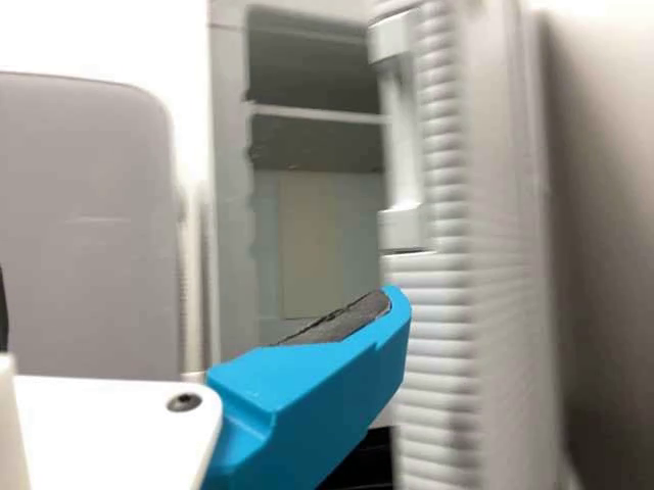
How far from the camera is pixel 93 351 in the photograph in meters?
0.393

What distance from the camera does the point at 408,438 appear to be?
20.5 centimetres

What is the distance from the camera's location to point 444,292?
19.8 cm

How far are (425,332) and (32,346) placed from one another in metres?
0.334

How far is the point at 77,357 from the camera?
388mm

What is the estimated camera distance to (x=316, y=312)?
673 mm

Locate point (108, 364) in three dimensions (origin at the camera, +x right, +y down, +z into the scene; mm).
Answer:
(-187, 104, 398)

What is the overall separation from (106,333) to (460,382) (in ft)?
1.047

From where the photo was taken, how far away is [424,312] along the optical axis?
7.96 inches

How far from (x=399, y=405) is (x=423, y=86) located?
0.469ft

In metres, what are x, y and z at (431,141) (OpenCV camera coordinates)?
(0.046, -0.045, 0.202)

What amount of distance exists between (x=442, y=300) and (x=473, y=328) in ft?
0.056

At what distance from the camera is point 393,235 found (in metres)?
0.210

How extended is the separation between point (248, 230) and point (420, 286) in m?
0.244

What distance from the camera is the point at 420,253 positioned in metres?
0.203

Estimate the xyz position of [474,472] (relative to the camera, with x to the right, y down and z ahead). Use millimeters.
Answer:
(62, 95, 193)

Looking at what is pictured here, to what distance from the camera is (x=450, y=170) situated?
0.655 ft
